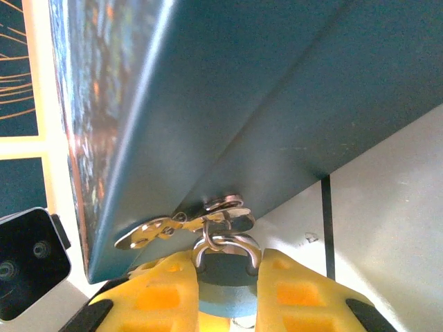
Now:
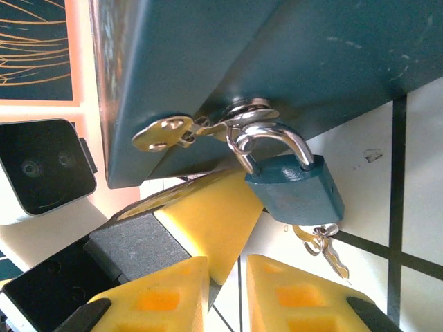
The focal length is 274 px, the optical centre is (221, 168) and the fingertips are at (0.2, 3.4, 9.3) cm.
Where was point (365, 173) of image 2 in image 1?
[307, 250]
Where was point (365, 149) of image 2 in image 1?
[305, 230]
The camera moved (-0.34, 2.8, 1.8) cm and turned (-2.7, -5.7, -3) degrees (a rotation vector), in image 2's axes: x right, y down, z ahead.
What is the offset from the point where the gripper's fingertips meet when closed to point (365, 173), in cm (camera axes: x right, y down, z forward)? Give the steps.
In image 1: (307, 250)
Lens distortion: small
Without the rotation = (307, 250) rotated by (2.7, 5.7, 3) degrees = (332, 244)
Parallax in y = 244 - 173 = 71 px
Pixels from centre = 244 - 168 = 76 px
Depth = (focal length · move down - pixels from centre · move ahead) / parallax = (274 · 2.8 - 76 · 1.8) / 71 = (767.2 - 136.8) / 71 = 630.4 / 71 = 8.9 cm
Right of the camera = (x - centre x) · depth / focal length = (365 - 221) · 8.9 / 274 = 4.7 cm
Down from the camera = (y - centre y) · depth / focal length = (173 - 168) · 8.9 / 274 = 0.2 cm
Offset = (right, down, depth) - fingertips = (4.7, 0.2, 8.9) - (0.2, 3.4, 9.3) = (4.5, -3.2, -0.4) cm
Between the fingers? no
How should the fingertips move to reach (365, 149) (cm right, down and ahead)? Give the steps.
In image 1: (305, 230)
Lens distortion: small
Without the rotation = (305, 230) rotated by (2.7, 5.7, 3) degrees = (332, 224)
Parallax in y = 224 - 149 = 75 px
Pixels from centre = 224 - 168 = 56 px
Depth = (focal length · move down - pixels from centre · move ahead) / parallax = (274 · 2.8 - 56 · 1.8) / 75 = (767.2 - 100.8) / 75 = 666.4 / 75 = 8.9 cm
Right of the camera = (x - centre x) · depth / focal length = (365 - 221) · 8.9 / 274 = 4.7 cm
Down from the camera = (y - centre y) · depth / focal length = (149 - 168) · 8.9 / 274 = -0.6 cm
Offset = (right, down, depth) - fingertips = (4.7, -0.6, 8.9) - (0.2, 3.4, 9.3) = (4.5, -4.0, -0.4) cm
Between the fingers? no
